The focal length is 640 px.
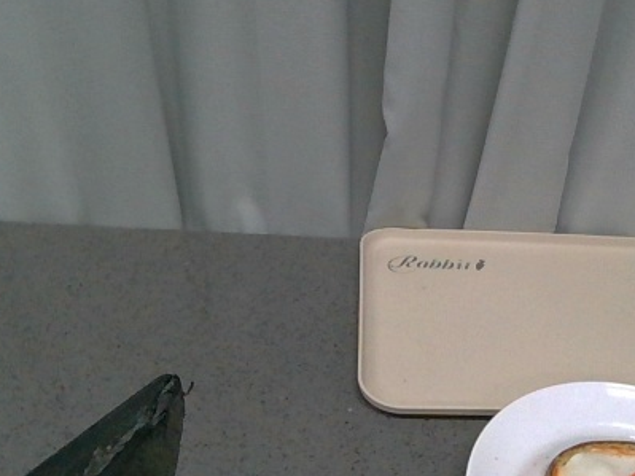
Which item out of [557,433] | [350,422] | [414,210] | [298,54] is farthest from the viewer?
[414,210]

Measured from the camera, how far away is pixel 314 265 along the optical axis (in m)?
0.652

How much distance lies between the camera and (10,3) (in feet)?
1.987

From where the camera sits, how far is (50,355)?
20.84 inches

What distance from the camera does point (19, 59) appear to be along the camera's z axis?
2.073 feet

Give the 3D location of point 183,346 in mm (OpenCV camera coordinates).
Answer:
(-110, 91, 538)

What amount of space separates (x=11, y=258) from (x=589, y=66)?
0.592 m

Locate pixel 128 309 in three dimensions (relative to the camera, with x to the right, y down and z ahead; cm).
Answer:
(-16.8, 6.5, 58.4)

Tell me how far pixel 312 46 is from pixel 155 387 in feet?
1.758

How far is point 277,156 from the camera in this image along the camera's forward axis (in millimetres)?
653

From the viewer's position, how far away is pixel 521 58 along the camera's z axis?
1.860 ft

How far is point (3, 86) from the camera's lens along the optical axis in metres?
0.648

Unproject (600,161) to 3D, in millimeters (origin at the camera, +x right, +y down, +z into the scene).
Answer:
(289, -79, 628)

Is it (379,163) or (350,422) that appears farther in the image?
(379,163)

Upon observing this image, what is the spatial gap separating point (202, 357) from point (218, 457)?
11.0 centimetres

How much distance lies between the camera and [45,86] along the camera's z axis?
644 mm

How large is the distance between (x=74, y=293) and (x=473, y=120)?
1.358 feet

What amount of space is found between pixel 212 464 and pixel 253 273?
0.242 metres

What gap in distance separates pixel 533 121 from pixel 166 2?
35.9 centimetres

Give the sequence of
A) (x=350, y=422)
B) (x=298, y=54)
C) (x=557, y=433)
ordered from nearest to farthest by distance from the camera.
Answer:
(x=557, y=433) < (x=350, y=422) < (x=298, y=54)

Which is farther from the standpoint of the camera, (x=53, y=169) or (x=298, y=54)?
(x=53, y=169)

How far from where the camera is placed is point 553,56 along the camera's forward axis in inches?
22.46

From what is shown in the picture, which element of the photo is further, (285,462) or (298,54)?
(298,54)
